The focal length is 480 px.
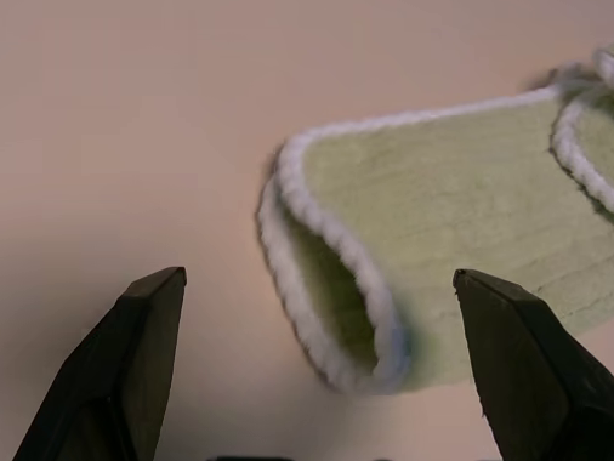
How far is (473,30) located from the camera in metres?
0.296

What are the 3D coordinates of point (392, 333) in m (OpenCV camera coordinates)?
(0.027, 0.032, 0.150)

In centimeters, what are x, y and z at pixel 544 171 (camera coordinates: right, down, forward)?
(12.1, -3.0, 25.1)

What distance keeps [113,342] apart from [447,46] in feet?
0.850

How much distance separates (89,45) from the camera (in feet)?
0.635

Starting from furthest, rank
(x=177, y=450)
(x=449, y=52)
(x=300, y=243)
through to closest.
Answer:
(x=449, y=52), (x=300, y=243), (x=177, y=450)

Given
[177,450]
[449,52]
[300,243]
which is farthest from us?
[449,52]

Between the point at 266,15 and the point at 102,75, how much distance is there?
0.093 meters

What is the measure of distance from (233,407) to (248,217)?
0.225 ft

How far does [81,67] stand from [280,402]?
15.1cm

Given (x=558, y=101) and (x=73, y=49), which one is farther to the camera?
(x=558, y=101)

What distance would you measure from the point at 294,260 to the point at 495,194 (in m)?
0.111

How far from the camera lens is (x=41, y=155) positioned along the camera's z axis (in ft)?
0.534

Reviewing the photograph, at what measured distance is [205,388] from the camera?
0.146 m

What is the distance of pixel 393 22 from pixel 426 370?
7.69 inches

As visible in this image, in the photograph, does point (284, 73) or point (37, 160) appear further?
point (284, 73)

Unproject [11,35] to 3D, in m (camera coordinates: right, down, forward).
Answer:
(-0.118, -0.078, 0.183)

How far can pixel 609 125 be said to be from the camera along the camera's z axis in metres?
0.260

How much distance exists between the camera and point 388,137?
217 millimetres

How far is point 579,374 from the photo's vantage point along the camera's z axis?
3.26 inches

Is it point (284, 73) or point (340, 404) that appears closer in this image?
point (340, 404)

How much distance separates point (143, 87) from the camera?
19.2 centimetres

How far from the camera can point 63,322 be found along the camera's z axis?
0.140 m
